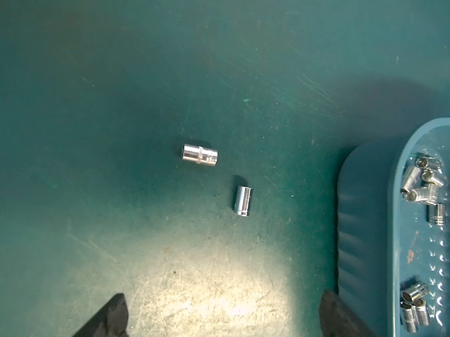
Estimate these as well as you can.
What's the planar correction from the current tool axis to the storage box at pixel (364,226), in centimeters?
10.3 centimeters right, 3.1 centimeters down.
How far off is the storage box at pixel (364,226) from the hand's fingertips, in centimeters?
12.5 centimeters.
